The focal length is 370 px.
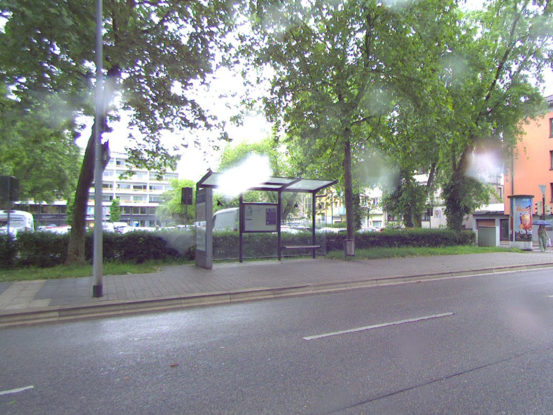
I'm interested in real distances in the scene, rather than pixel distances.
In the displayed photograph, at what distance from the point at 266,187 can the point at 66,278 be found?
683 centimetres

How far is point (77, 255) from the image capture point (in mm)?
11420

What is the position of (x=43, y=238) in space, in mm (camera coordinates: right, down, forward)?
(-7167, 928, 12042)

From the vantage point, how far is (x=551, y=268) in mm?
11576

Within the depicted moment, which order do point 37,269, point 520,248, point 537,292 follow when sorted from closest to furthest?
point 537,292
point 37,269
point 520,248

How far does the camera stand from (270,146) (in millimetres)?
42112

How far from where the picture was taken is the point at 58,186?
58.0m

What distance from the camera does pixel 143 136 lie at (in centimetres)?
1513

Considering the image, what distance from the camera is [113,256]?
13.2 meters

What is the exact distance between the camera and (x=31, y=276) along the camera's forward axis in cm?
938

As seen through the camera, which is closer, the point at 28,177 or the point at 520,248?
the point at 520,248

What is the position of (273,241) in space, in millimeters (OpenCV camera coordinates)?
(-112, 1407, 15772)

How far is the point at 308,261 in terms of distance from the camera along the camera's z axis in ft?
39.5

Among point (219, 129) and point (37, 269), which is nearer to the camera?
point (37, 269)

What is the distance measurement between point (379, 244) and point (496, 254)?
4860mm

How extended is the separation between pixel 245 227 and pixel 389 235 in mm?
8668

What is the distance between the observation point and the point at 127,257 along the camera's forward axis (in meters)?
13.1

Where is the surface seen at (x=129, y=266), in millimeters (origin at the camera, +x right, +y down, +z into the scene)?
(-4121, 1599, 10745)

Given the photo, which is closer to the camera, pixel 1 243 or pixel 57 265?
pixel 57 265

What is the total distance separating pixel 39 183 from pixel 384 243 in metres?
51.4

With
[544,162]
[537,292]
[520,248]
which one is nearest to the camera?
[537,292]

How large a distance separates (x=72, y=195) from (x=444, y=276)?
11.3 metres

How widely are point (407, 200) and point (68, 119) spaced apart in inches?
868
